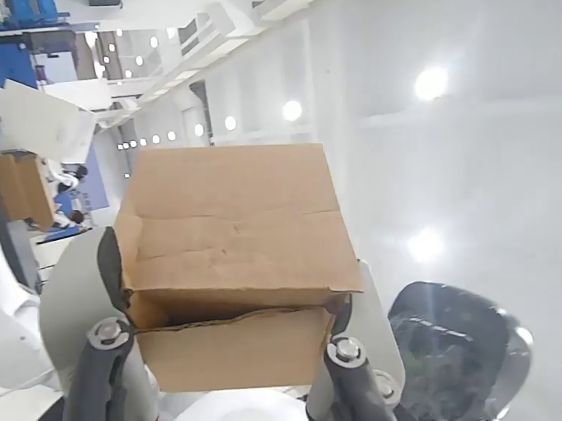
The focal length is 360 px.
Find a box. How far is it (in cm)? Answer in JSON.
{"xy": [242, 266], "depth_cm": 10.9}
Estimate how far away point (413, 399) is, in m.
0.390
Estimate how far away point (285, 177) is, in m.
0.133
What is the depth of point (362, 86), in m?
5.965
